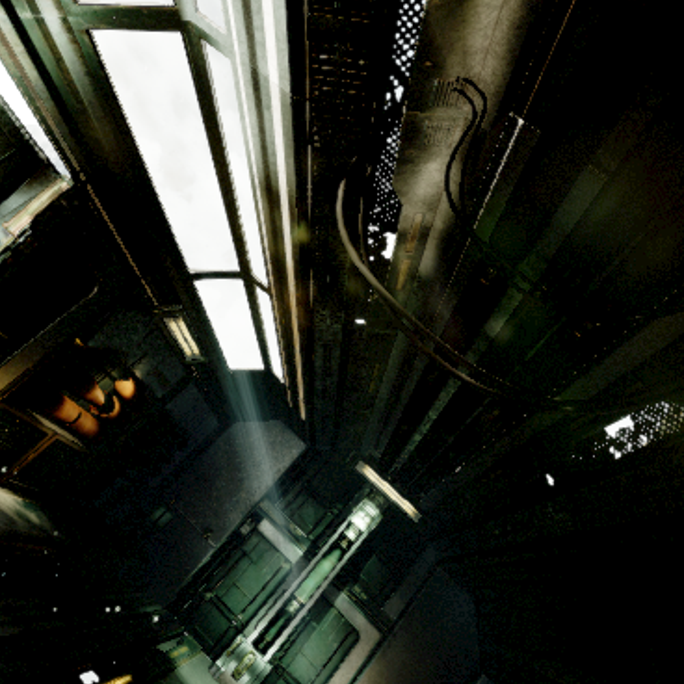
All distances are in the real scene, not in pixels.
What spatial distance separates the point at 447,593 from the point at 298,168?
35.4 feet

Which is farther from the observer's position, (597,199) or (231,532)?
(231,532)

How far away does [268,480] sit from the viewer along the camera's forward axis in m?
13.3

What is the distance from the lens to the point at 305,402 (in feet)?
33.4

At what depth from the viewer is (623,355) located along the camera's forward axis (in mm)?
4178

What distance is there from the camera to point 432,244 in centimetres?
492

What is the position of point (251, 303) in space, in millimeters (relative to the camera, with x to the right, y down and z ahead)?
(-1146, -530, 7858)

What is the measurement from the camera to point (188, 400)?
11088 mm

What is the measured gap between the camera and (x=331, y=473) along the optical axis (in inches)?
527

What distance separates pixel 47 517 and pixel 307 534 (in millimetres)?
5578

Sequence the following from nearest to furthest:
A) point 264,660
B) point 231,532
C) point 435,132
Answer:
point 435,132, point 264,660, point 231,532

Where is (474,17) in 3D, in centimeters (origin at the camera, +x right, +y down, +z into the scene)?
(68, -167, 284)

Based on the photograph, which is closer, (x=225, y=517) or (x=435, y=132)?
(x=435, y=132)

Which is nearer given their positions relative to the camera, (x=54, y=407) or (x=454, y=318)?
(x=454, y=318)

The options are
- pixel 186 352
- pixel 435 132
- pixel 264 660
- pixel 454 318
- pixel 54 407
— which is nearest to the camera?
pixel 435 132

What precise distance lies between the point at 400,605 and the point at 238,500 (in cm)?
389

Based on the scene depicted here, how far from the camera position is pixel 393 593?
41.2ft

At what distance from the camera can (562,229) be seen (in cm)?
403

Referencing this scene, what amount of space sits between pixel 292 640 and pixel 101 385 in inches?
263

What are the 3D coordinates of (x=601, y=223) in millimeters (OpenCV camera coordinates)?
(1575, -717, 3430)

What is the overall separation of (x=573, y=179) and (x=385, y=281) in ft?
9.10

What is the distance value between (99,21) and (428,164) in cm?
231

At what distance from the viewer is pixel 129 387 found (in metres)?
8.85
